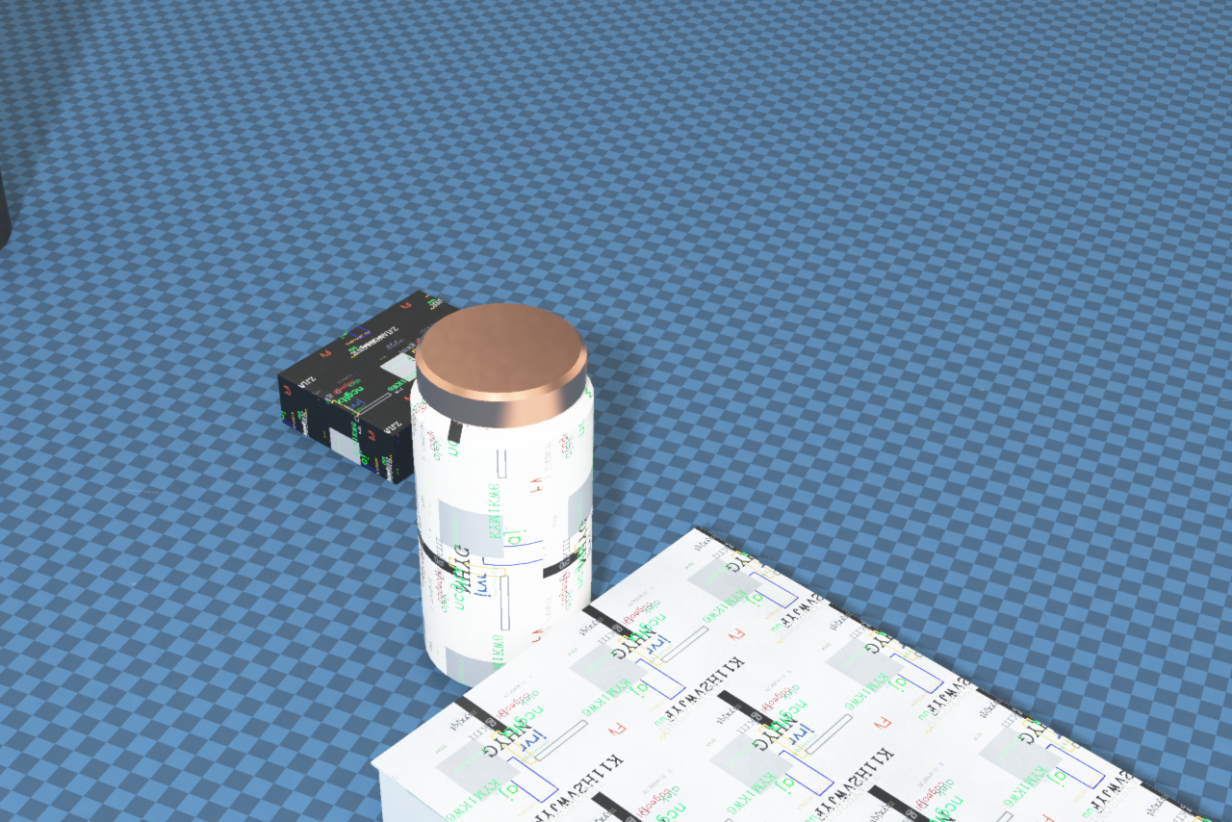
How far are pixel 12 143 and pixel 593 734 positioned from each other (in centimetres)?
58.2

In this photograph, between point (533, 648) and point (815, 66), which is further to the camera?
point (815, 66)

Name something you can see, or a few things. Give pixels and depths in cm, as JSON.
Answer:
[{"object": "jar", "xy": [500, 483], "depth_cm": 62.6}]

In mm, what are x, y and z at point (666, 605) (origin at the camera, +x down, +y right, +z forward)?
(72, 19, 682)

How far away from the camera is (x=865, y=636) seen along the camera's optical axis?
0.67m

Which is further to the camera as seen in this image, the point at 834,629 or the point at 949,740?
the point at 834,629

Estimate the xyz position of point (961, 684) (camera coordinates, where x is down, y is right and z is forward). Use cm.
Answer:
(9.7, 12.2, 65.2)

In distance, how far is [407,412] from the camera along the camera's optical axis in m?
0.79

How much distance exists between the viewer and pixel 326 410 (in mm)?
798

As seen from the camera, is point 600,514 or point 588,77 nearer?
point 600,514

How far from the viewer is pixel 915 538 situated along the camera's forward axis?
77.0 cm

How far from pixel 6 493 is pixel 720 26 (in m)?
0.58

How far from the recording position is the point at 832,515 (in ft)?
2.56

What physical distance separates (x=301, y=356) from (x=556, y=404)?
11.09 inches

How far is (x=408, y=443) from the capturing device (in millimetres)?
786

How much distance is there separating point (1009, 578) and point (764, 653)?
13.9cm

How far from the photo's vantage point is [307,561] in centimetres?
75.1

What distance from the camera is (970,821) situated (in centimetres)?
60.1
